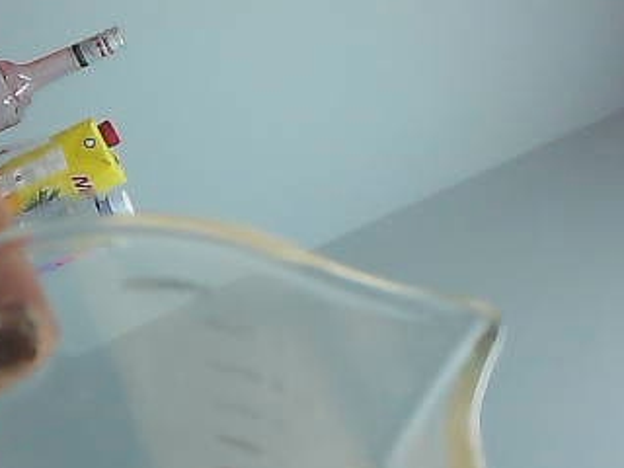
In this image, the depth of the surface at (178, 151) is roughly 2.12 m.
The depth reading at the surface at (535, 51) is 2.31 m.
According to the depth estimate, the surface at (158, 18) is 1.90 m from the camera.
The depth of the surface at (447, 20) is 2.16 m.
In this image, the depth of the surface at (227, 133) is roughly 2.14 m.
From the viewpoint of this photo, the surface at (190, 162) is 2.16 m away.
